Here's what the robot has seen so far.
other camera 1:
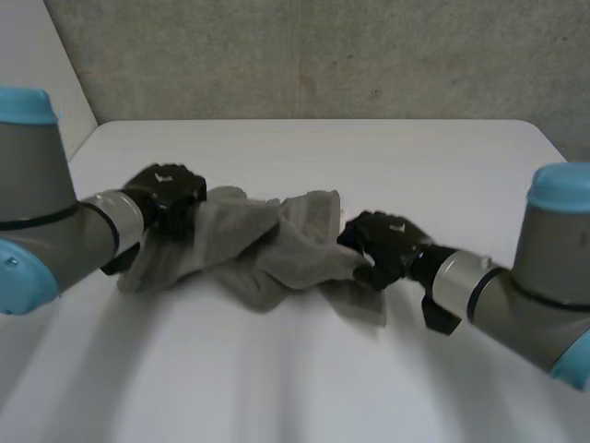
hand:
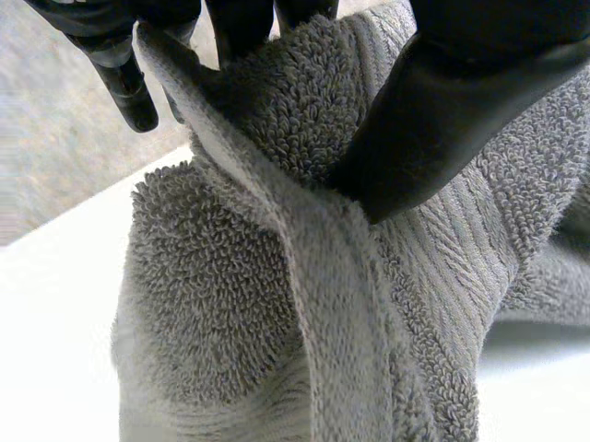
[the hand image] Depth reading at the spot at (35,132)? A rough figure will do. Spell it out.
fifty-one centimetres

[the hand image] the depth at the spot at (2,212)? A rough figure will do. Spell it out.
fifty-two centimetres

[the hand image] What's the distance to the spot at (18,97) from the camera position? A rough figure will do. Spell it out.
forty-nine centimetres

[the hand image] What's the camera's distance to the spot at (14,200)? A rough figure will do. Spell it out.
fifty-three centimetres

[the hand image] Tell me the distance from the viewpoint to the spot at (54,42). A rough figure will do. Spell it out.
forty-nine centimetres

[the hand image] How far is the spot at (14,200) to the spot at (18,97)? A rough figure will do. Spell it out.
fifteen centimetres

